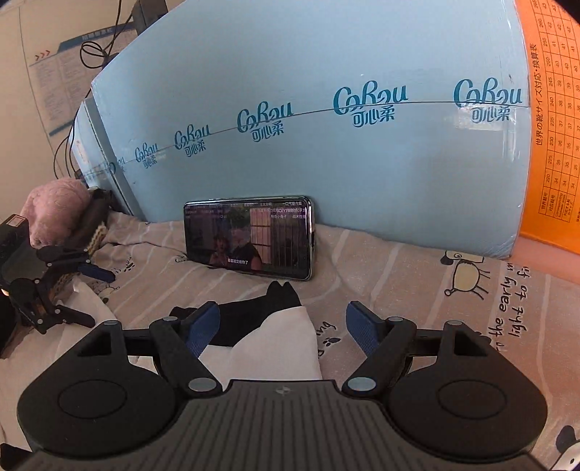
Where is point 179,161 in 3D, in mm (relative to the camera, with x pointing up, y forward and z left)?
(89, 275, 111)

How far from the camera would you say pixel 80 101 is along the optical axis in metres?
1.504

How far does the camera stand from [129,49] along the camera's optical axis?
20.8cm

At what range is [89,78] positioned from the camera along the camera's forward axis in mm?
1498

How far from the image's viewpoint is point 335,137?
190 mm

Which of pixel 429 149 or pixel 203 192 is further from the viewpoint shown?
pixel 203 192

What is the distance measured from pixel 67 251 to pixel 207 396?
409 mm

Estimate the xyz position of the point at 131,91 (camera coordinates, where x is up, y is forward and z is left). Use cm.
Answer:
(17.4, 24.5, 17.4)

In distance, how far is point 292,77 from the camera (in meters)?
0.175

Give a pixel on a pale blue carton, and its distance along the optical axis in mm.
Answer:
[326, 145], 197 mm

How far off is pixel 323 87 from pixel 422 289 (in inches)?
6.37

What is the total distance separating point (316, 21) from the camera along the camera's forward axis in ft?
0.461

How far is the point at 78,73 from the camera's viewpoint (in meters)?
1.401

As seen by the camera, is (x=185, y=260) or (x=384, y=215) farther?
(x=185, y=260)

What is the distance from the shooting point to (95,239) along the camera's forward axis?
0.397 meters

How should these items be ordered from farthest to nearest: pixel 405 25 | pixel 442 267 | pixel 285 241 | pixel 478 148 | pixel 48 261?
pixel 48 261 > pixel 285 241 > pixel 442 267 > pixel 478 148 > pixel 405 25

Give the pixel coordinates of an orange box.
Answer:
(551,127)

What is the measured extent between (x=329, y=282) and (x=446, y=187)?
0.122 meters

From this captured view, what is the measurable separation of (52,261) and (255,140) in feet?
1.094

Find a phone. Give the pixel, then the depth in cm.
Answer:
(250, 237), 26.0 cm
